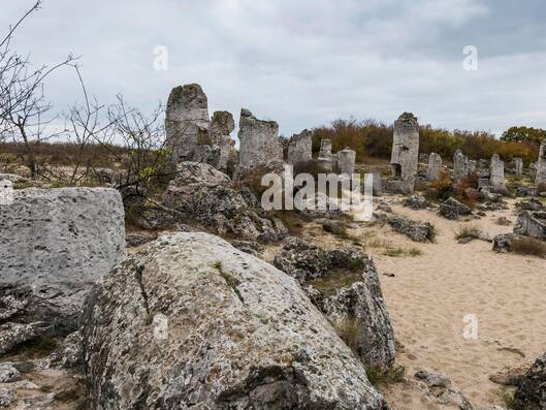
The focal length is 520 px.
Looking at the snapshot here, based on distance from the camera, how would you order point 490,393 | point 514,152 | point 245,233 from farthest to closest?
1. point 514,152
2. point 245,233
3. point 490,393

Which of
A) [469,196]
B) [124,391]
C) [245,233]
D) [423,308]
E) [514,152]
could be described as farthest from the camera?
[514,152]

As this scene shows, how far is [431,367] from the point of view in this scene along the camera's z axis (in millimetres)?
6195

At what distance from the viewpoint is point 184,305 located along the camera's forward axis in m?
3.39

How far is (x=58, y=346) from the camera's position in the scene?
5.35 m

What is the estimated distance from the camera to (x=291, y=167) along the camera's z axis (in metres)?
19.8

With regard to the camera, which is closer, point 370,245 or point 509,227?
point 370,245

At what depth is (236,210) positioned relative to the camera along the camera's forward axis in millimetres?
12446

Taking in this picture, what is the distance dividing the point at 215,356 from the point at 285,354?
40cm

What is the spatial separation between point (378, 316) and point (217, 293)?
3.26 metres

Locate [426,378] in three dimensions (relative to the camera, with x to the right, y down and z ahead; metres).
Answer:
(1.75, 1.97, 5.58)

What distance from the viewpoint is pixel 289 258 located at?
23.7ft

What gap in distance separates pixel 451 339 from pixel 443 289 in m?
3.09

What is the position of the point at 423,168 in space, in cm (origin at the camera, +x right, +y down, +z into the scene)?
(977, -218, 3263)

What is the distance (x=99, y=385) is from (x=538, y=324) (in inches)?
283

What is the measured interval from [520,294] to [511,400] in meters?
5.31

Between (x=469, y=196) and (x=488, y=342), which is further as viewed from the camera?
(x=469, y=196)

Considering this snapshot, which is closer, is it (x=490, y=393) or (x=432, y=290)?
(x=490, y=393)

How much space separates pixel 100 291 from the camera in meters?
4.30

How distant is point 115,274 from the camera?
14.1 ft

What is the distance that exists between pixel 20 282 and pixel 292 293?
3.28m

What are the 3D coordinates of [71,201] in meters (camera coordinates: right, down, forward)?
(-2.13, 0.00, 5.84)

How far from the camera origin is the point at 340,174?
23.6 m
